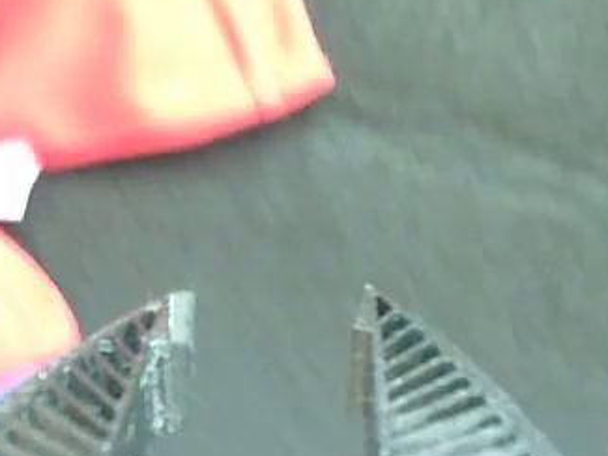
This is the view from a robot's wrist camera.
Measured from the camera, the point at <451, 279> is 20.0 cm away.
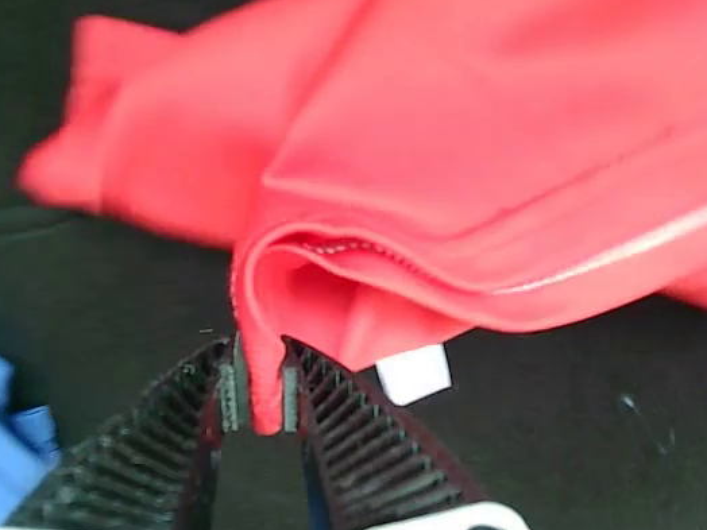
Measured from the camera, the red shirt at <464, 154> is 17.3 cm away.
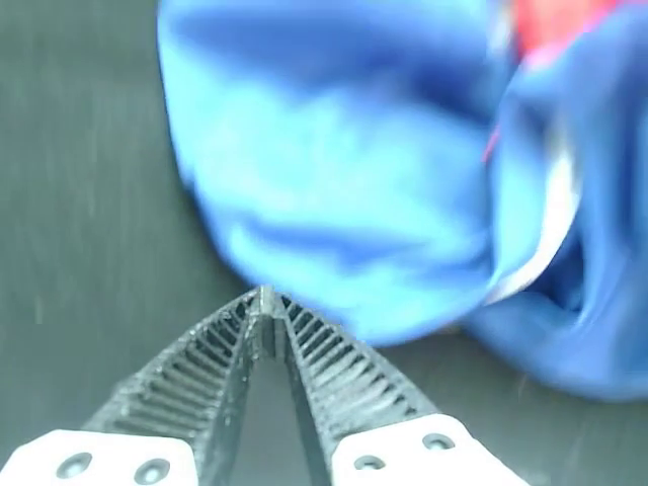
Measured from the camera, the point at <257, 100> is 21.8 cm away.
